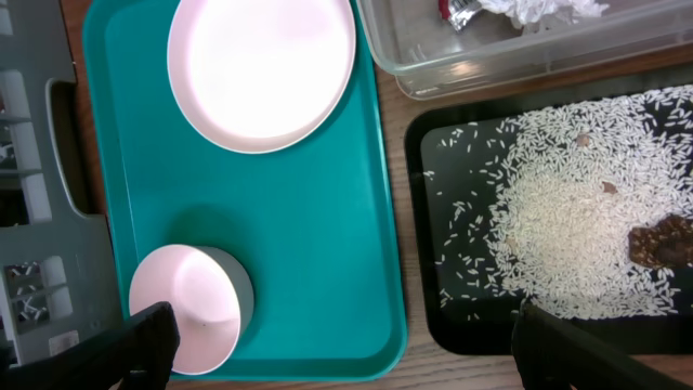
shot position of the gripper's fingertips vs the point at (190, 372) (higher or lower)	Higher.
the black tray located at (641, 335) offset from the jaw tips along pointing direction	12.6 centimeters.
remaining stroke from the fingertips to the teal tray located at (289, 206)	22.8 centimeters.
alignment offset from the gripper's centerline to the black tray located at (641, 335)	22.5 centimeters right; 13.6 centimeters down.
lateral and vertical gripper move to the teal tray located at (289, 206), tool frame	5.3 centimeters left; 7.9 centimeters down.
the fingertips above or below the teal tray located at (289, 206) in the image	Below.
